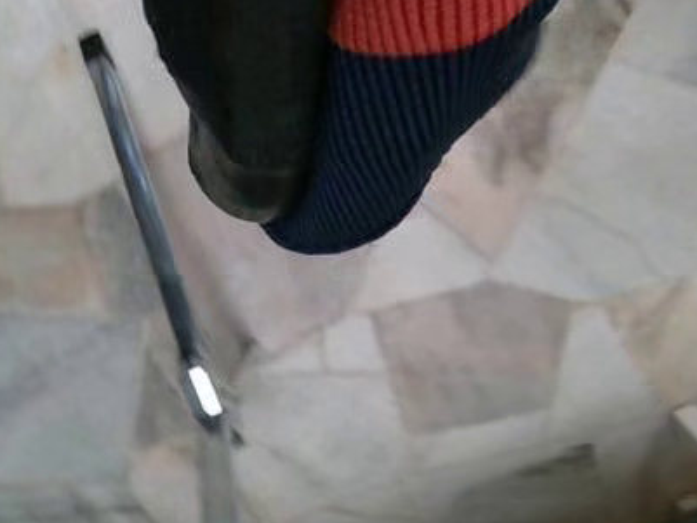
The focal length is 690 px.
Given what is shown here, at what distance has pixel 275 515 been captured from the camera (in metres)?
1.026

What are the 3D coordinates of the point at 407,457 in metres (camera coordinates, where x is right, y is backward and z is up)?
(0.086, -1.037, -0.289)

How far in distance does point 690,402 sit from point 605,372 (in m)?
0.186

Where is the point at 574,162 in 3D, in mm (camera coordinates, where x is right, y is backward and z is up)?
(272, -863, 121)

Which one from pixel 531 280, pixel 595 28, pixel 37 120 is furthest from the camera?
pixel 531 280

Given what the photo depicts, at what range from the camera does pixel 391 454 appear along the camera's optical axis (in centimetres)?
102.5

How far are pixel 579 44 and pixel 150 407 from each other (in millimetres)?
669

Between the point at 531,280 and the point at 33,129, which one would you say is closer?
the point at 33,129

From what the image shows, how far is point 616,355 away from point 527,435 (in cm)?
17.7

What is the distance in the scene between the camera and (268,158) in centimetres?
7.1

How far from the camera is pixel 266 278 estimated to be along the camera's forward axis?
0.826m

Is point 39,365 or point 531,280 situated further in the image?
point 531,280

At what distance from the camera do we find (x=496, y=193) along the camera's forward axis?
0.852 meters

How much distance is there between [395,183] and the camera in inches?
2.78

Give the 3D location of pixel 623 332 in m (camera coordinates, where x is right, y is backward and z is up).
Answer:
(0.387, -1.018, -0.100)

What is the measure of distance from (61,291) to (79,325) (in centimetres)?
5.0

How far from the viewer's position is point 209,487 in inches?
15.48

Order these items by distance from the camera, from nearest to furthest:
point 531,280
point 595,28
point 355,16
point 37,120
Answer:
point 355,16
point 37,120
point 595,28
point 531,280

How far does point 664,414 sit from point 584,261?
358 millimetres

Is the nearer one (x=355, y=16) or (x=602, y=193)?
(x=355, y=16)

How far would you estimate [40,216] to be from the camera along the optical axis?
0.717 meters

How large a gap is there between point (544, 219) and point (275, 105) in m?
0.864

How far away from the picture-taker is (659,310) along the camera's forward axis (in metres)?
1.014
